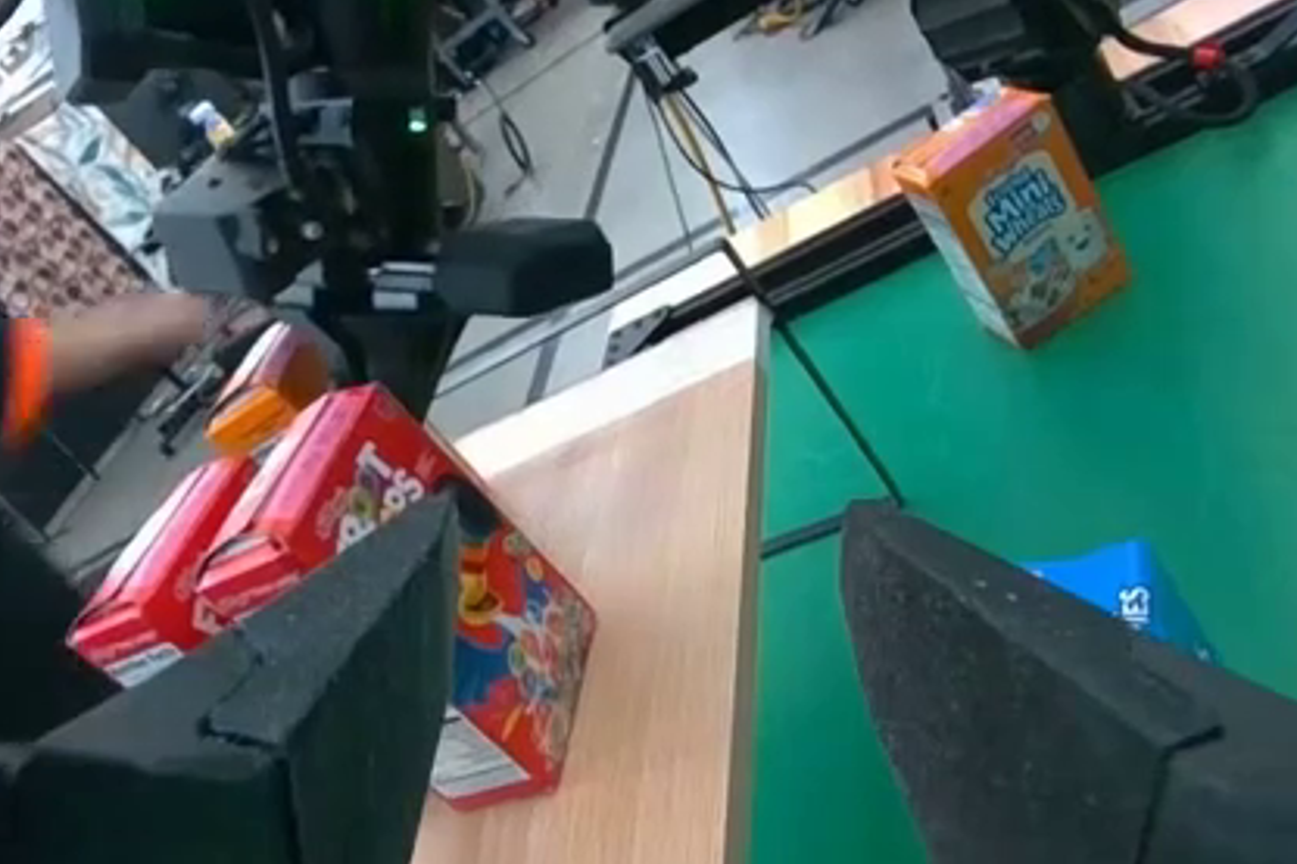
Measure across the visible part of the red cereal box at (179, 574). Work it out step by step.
Physical size ≈ 7.8 cm
Opposite edges: (113, 674), (251, 466)
Size in pixels = sqrt((251 - 113)^2 + (674 - 466)^2) = 250 px
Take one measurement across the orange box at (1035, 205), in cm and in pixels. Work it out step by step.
Physical size ≈ 7.9 cm
Opposite edges: (946, 258), (1086, 176)
Size in pixels = sqrt((1086 - 946)^2 + (258 - 176)^2) = 162 px
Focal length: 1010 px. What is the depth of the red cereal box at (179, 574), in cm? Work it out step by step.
Distance from the camera = focal length * physical size / size in pixels = 1010 * 7.8 / 250 = 31.5 cm
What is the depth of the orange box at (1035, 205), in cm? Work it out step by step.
Distance from the camera = focal length * physical size / size in pixels = 1010 * 7.9 / 162 = 49.3 cm
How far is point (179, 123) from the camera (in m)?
4.37
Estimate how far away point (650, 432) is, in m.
0.44
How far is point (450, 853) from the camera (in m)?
0.32
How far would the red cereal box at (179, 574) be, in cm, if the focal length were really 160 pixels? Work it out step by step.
Distance from the camera = focal length * physical size / size in pixels = 160 * 7.8 / 250 = 5.0 cm
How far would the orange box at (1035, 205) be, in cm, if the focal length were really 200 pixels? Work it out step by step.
Distance from the camera = focal length * physical size / size in pixels = 200 * 7.9 / 162 = 9.8 cm
